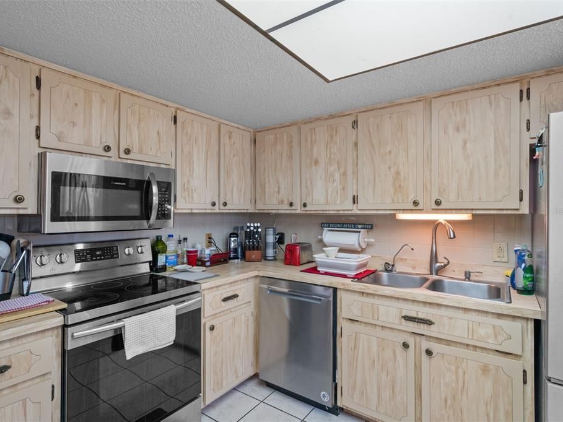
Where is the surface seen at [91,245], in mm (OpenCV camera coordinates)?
(-1213, 219, 1973)

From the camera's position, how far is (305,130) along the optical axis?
2.62 metres

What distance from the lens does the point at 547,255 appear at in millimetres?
1363

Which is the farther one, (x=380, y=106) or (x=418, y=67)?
(x=380, y=106)

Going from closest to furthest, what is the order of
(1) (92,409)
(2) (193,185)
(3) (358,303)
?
(1) (92,409) → (3) (358,303) → (2) (193,185)

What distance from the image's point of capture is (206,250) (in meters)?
2.60

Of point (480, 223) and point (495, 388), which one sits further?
point (480, 223)

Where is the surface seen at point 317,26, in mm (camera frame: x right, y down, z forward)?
(139, -719, 1235)

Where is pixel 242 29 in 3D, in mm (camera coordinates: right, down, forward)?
(-165, -764, 1321)

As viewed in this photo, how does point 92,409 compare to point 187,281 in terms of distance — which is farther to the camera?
point 187,281

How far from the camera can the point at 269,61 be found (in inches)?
63.1

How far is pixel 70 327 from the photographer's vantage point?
1.38 meters

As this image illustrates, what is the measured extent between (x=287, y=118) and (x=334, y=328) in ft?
5.41

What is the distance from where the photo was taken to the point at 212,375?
2.08m

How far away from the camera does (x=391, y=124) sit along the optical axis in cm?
221

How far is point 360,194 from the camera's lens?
2.35 m

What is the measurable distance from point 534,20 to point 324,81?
3.09ft

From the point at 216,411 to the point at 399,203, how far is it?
1.88 metres

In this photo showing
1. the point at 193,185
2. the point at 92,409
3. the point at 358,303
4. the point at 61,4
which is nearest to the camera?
the point at 61,4

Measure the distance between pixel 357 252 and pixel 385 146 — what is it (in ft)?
2.94

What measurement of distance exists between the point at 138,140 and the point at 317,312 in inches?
64.2

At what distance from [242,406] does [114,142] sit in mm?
1939

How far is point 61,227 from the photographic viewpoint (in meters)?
1.61
